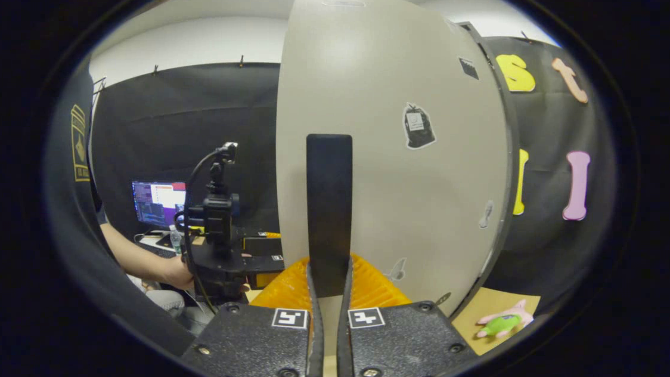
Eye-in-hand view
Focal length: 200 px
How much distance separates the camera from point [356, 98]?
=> 0.147 metres
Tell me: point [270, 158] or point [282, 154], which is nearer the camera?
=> Point [282, 154]
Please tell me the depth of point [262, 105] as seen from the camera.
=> 1.198 metres
